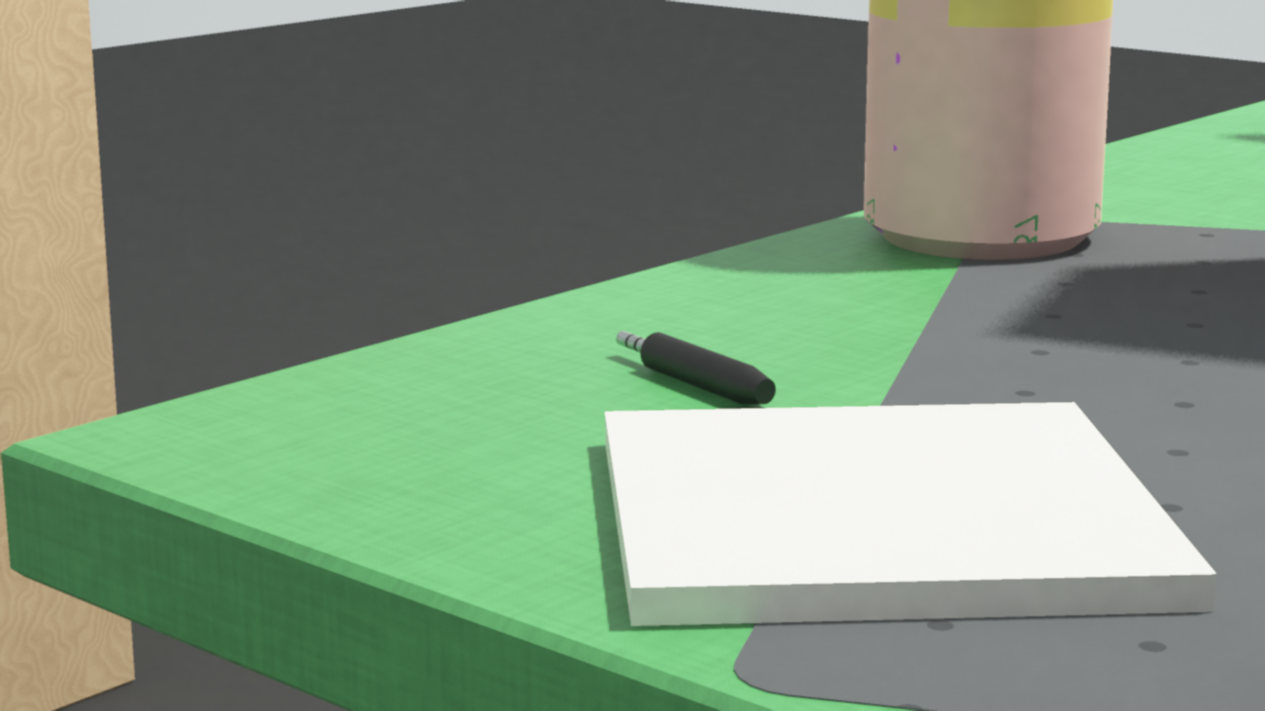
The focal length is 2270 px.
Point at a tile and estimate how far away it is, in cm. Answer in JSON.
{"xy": [887, 516], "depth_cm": 40.6}
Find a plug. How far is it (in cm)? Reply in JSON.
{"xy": [701, 367], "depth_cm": 50.1}
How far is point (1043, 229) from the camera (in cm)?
61.8
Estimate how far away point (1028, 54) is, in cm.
60.3
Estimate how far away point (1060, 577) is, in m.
0.38
